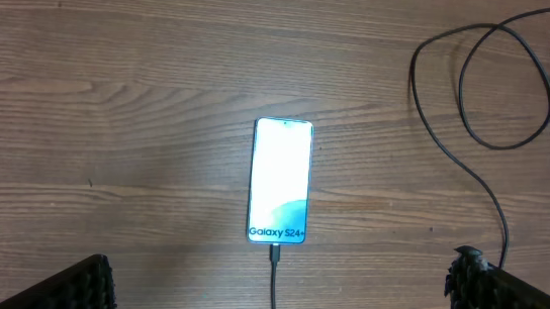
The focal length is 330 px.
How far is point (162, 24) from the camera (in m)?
0.41
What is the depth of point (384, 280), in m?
0.45
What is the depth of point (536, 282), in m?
0.49
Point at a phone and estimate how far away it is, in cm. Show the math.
Position in the image: (281, 166)
Opposite edges: (275, 242), (284, 120)
Apparent size = √((284 - 275)² + (242 - 120)²) = 122 px
Real size ≈ 15.6 cm
Depth = focal length · real size / apparent size = 330 · 15.6 / 122 = 42.2 cm
